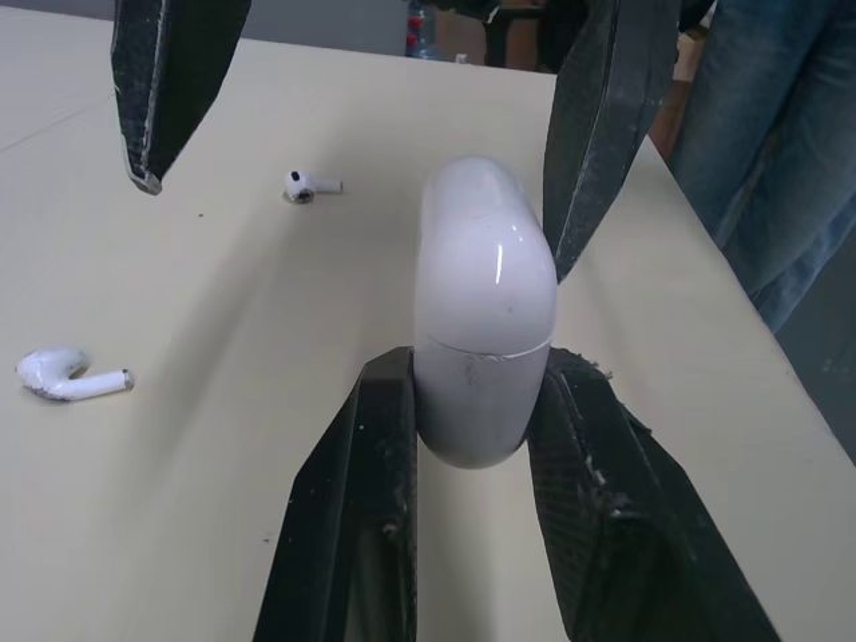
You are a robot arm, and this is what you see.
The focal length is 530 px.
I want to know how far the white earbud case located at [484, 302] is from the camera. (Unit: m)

I'd estimate 0.068 meters.

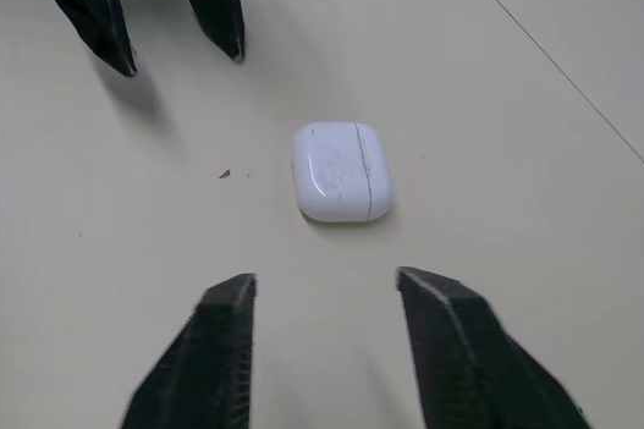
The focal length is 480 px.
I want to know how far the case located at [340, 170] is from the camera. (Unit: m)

I'd estimate 0.209 meters.

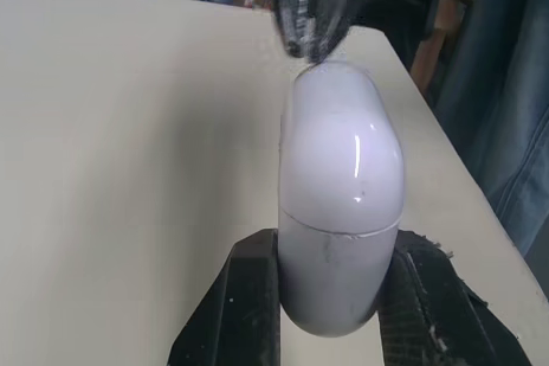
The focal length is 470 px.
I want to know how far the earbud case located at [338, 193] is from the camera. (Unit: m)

I'd estimate 0.067 meters.

